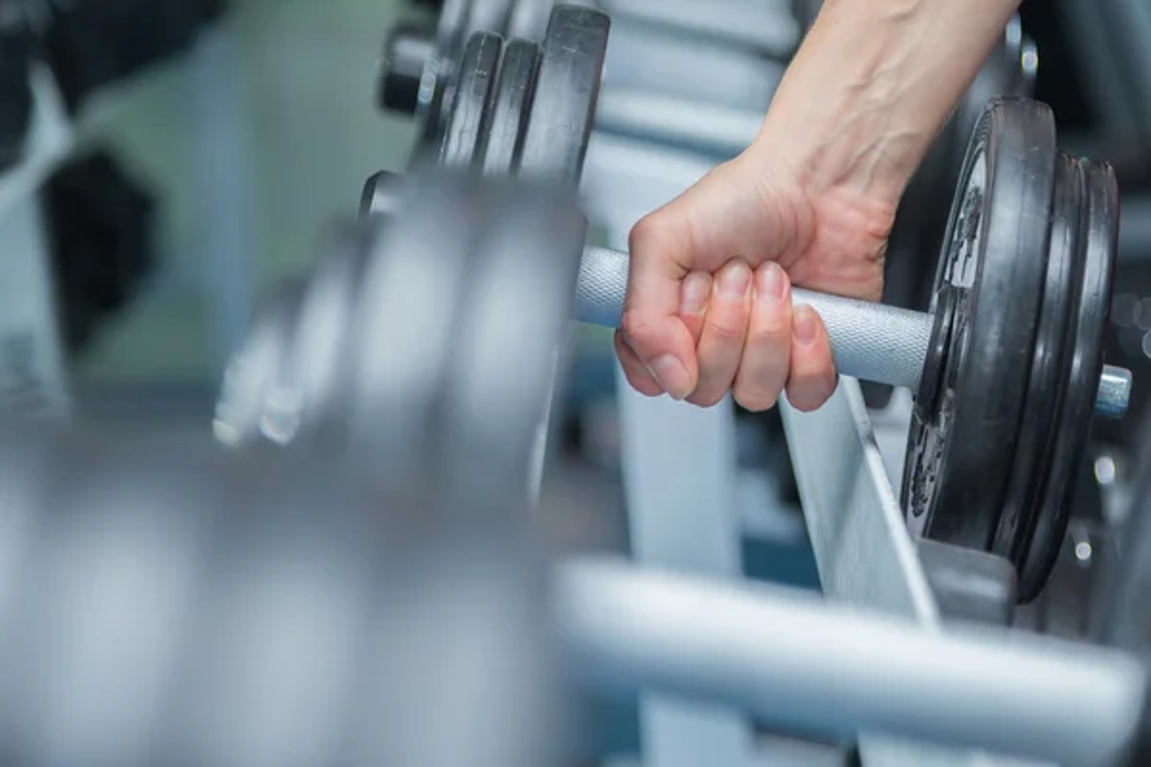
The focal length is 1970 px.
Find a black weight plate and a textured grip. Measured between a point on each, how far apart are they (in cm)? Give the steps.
Black weight plate: pixel (985, 328), depth: about 66.8 cm
Textured grip: pixel (845, 321), depth: about 75.9 cm
Difference in the image plane: about 3.6 cm
Depth difference = 75.9 - 66.8 = 9.1 cm
Total distance = sqrt(difference in the image plane^2 + depth difference^2) = sqrt(3.6^2 + 9.1^2) = 9.8 cm
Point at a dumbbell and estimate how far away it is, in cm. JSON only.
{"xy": [977, 340], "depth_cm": 66.9}
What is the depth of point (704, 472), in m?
0.99
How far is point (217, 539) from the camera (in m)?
0.43
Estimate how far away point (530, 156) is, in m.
0.73
